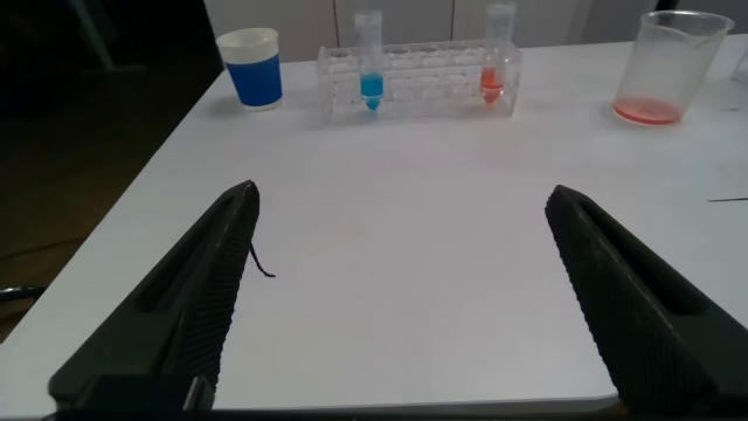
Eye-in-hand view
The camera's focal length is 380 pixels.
If motion from the cup's position to the blue-pigment test tube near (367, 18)'s position continued one more equal step, would it end up to the left or right of the blue-pigment test tube?
right
If the arm reached for the image centre instead of the cup, which way would it be off from the cup, left or right?
right
